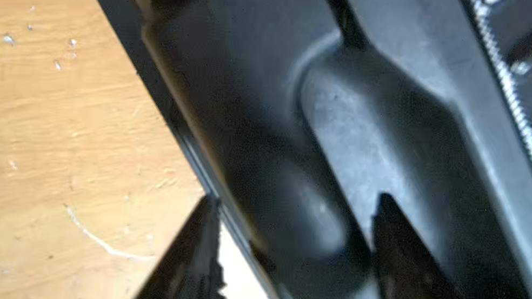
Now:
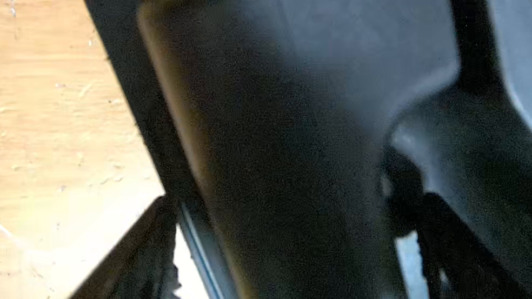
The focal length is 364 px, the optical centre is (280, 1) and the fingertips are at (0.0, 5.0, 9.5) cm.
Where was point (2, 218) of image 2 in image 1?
[85, 223]
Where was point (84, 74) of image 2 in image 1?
[134, 98]
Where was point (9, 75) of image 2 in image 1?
[78, 107]
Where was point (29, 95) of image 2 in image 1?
[94, 120]
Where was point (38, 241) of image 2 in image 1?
[115, 241]
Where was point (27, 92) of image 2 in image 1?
[93, 118]
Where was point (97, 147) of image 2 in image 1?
[151, 157]
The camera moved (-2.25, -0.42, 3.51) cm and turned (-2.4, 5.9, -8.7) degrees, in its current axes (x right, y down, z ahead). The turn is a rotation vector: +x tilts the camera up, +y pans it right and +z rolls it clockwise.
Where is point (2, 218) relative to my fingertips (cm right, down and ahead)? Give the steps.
Match in image 1: (85, 223)
Lens distortion: small, but non-square pixels can throw off triangulation
Estimated depth ≈ 19.3 cm
Right of the camera ≈ -14.9 cm
Down from the camera ≈ 10.8 cm
Offset = (right, down, depth) - fingertips = (-14.9, 10.8, 19.3) - (0.0, 5.0, 9.5) = (-14.9, 5.8, 9.8) cm
Between the fingers? no
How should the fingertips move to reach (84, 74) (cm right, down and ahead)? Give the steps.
Match in image 1: (134, 98)
Lens distortion: small, but non-square pixels can throw off triangulation
Estimated depth ≈ 20.7 cm
Right of the camera ≈ -11.2 cm
Down from the camera ≈ 3.9 cm
Offset = (right, down, depth) - fingertips = (-11.2, 3.9, 20.7) - (0.0, 5.0, 9.5) = (-11.2, -1.1, 11.2) cm
Between the fingers? no
